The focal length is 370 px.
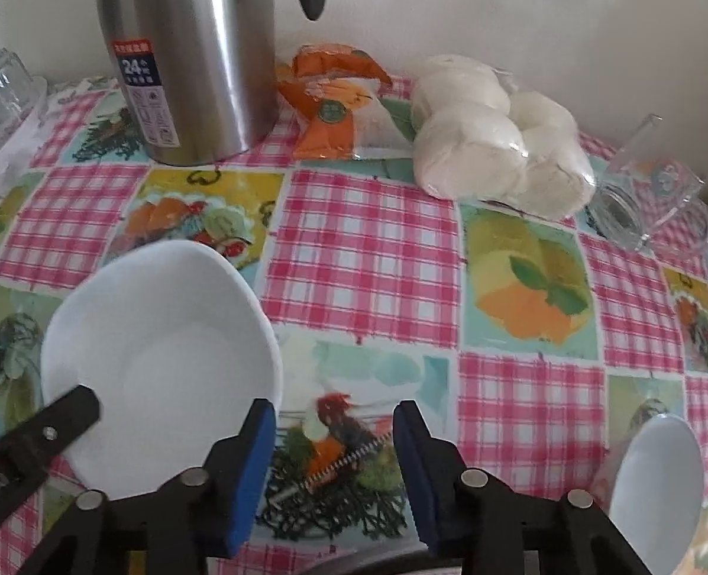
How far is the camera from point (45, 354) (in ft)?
0.394

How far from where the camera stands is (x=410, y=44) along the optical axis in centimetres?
34.4

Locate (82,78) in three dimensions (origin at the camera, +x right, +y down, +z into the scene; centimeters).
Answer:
(-35.5, -29.2, 32.6)

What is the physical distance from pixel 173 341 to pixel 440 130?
21.1 centimetres

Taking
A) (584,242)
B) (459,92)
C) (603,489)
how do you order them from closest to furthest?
(603,489) → (459,92) → (584,242)

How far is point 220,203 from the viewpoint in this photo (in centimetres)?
24.3

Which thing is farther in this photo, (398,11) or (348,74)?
(398,11)

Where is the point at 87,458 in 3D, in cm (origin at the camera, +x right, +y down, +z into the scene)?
(-11.2, 7.1, 11.0)

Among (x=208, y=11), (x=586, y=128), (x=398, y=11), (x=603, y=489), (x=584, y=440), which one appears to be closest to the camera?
(x=603, y=489)

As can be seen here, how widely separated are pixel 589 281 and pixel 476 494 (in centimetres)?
24.8

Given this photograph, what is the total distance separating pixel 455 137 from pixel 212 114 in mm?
168

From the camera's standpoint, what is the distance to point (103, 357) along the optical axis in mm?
157

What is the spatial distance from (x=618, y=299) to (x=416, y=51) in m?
0.332

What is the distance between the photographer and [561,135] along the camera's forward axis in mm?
223

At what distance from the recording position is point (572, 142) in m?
0.224

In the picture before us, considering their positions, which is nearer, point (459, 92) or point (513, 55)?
point (459, 92)

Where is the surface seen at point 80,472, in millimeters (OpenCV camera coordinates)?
(-109, 73, 101)

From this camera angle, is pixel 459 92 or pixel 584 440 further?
pixel 459 92

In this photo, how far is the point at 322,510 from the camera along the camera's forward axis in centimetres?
16.3

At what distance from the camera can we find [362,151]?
25.8 cm

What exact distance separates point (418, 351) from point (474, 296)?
5.5cm

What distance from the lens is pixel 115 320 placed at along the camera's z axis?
0.521 feet

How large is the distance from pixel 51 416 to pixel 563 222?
368 millimetres
